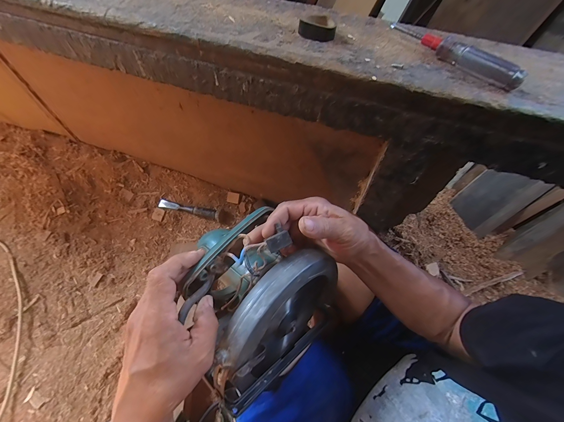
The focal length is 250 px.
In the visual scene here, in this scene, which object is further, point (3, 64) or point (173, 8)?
point (3, 64)

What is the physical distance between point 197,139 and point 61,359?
684 millimetres

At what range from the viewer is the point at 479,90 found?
30.4cm

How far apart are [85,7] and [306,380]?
24.67 inches

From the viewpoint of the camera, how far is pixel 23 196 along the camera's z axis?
0.925 metres

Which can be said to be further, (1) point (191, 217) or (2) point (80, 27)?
(1) point (191, 217)

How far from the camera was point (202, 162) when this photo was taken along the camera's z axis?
795 mm

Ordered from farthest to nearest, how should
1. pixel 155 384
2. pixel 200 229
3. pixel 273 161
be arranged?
pixel 200 229 → pixel 273 161 → pixel 155 384

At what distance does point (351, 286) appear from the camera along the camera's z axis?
45.8 centimetres

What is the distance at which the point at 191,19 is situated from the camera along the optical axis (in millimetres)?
350

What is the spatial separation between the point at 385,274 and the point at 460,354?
162 millimetres

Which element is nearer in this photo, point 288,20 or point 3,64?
point 288,20

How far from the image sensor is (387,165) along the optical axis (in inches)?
15.82

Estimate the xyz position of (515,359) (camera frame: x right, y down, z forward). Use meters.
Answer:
(0.240, 0.154, 0.258)

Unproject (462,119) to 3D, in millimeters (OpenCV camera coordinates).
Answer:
(227, -115, 316)

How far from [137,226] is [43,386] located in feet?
1.529

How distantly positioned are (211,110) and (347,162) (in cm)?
36.2

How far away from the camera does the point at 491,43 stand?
1.231 feet

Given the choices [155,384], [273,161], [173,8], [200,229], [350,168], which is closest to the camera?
[155,384]

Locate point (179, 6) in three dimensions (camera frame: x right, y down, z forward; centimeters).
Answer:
(-15.0, -30.1, 36.7)

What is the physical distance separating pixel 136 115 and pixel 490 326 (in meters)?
0.893

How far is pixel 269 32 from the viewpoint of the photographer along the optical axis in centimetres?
34.6

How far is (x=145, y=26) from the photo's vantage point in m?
0.340
